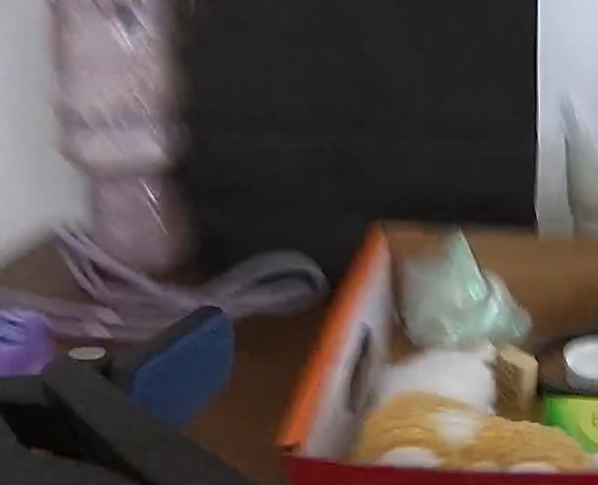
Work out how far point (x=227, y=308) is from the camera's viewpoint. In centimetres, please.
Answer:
about 48.4 cm
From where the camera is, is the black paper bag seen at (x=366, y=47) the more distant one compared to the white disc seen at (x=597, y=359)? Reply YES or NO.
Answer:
YES
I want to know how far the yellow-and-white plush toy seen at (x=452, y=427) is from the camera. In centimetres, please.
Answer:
about 26.8 cm
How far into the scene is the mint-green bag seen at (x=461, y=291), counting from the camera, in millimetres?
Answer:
about 391 mm
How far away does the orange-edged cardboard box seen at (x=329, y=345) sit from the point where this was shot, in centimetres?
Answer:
about 31.3 cm
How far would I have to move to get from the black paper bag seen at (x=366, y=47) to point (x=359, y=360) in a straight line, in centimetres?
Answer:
about 21.5 cm
